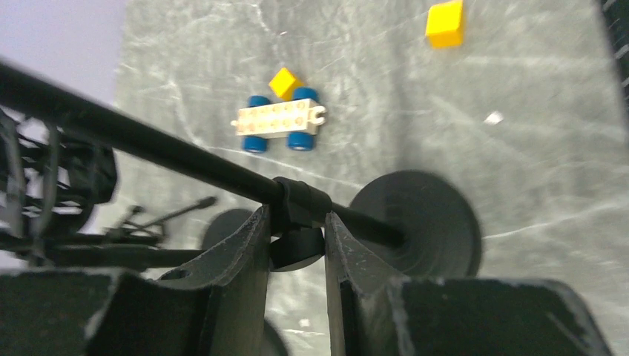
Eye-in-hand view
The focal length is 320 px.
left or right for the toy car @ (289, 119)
Left.
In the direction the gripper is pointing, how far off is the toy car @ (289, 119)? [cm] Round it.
Approximately 17 centimetres.
